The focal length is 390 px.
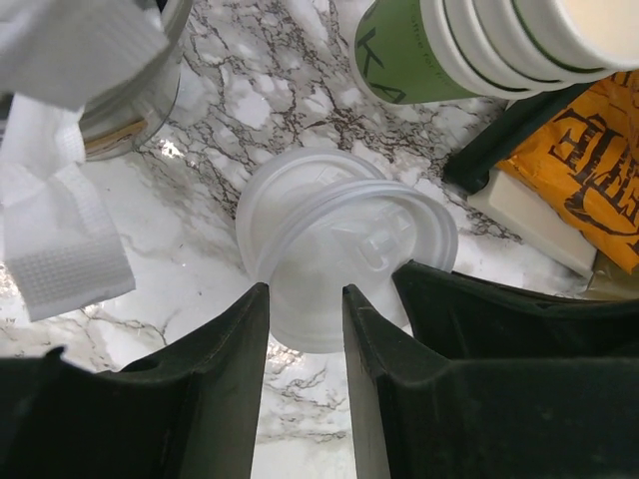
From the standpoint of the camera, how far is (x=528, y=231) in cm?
30.7

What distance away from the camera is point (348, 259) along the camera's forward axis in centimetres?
17.9

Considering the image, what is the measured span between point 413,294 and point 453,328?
27 mm

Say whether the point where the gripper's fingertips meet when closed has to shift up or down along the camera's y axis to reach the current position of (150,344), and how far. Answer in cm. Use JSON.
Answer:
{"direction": "down", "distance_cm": 4.3}

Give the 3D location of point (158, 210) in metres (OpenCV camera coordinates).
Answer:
(-0.097, -0.020, 0.230)

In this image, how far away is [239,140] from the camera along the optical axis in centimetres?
24.1

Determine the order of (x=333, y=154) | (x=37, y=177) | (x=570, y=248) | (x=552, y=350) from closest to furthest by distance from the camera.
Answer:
(x=37, y=177)
(x=552, y=350)
(x=333, y=154)
(x=570, y=248)

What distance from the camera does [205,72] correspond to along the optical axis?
0.746 ft

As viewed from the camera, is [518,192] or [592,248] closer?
[518,192]

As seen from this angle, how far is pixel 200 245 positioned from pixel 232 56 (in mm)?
116

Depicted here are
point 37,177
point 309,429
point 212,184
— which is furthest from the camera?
point 309,429

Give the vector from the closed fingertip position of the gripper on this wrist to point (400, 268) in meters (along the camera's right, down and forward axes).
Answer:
(0.045, -0.007, 0.044)

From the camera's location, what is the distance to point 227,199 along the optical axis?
24.4cm

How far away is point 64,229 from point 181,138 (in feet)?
0.619

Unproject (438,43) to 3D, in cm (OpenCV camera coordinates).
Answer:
(5.0, -8.6, 16.6)

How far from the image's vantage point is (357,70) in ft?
0.825

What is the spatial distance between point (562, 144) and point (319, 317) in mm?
210

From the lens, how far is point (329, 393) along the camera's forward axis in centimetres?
29.4

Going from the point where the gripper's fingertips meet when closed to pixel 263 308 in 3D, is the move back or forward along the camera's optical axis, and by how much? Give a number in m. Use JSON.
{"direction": "back", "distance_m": 0.020}

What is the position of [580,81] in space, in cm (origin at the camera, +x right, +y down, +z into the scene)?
(9.9, -6.3, 14.9)

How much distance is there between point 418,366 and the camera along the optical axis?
0.240ft

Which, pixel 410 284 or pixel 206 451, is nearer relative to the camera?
pixel 206 451

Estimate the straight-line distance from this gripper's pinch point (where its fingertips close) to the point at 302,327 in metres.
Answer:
0.040

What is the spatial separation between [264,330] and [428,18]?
0.474 feet

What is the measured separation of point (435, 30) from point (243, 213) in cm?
13.1

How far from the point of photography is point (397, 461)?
0.186 feet

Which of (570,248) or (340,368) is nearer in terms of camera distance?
(340,368)
